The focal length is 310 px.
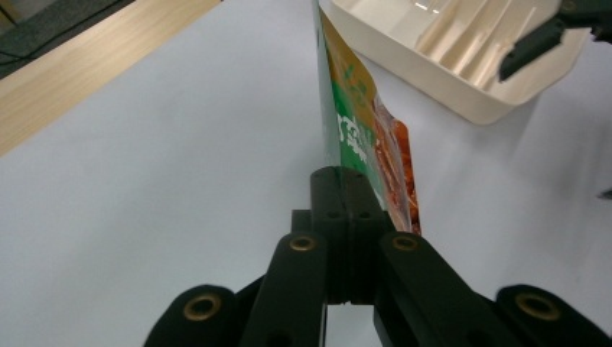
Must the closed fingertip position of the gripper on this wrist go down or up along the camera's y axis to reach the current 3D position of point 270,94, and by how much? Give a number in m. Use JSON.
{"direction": "up", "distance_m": 0.089}

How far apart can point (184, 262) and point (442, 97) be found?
288 mm

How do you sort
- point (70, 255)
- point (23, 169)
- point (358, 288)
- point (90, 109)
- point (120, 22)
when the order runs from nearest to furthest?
point (358, 288), point (70, 255), point (23, 169), point (90, 109), point (120, 22)

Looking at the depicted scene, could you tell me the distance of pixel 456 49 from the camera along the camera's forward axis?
375 millimetres

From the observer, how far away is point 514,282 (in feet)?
0.898

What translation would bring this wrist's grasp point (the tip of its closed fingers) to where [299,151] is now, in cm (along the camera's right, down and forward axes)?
(-1.6, -2.9, 18.8)

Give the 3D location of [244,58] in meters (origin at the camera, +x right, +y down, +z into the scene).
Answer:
(-0.067, -0.126, 0.341)

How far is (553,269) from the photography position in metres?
0.283

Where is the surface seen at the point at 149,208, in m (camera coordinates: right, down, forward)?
(-0.132, 0.029, 0.263)

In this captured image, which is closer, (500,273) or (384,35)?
(500,273)

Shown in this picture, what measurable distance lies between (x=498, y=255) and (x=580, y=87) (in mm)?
258

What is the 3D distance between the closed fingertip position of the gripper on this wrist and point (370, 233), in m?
0.034

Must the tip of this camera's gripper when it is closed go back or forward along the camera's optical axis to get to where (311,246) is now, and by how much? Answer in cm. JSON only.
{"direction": "back", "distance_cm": 4.0}

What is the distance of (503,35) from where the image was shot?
0.378 metres

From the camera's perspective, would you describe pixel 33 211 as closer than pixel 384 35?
Yes

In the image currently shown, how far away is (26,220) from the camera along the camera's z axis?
0.814ft

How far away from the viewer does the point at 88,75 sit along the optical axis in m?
0.325

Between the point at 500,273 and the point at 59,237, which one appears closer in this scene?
the point at 59,237

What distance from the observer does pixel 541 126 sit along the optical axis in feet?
1.137

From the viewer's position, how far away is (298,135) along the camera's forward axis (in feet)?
1.014

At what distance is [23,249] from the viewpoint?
0.239 metres

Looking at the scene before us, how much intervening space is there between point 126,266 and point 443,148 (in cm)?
30.8

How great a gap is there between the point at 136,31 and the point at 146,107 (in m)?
0.125

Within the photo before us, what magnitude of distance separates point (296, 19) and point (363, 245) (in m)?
0.357

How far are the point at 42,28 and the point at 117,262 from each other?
127.4cm

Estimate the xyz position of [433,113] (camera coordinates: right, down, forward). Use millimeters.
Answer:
(138, -65, 337)

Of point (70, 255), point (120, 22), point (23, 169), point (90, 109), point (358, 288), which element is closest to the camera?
point (358, 288)
